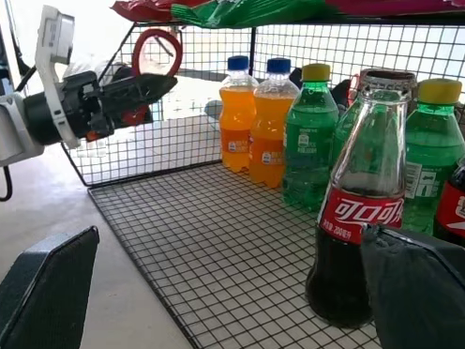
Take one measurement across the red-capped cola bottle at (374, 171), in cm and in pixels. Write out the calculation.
Real size ≈ 18.0 cm
Opposite edges: (328, 322), (405, 72)
Size in pixels = sqrt((405 - 328)^2 + (322 - 72)^2) = 262 px
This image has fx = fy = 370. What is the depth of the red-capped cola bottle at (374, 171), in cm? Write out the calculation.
Distance = focal length * real size / size in pixels = 370 * 18.0 / 262 = 25.4 cm
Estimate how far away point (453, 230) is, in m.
0.267
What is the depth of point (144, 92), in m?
0.352
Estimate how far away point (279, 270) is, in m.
0.340
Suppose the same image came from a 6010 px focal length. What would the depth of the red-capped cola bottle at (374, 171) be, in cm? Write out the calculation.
Distance = focal length * real size / size in pixels = 6010 * 18.0 / 262 = 412.9 cm
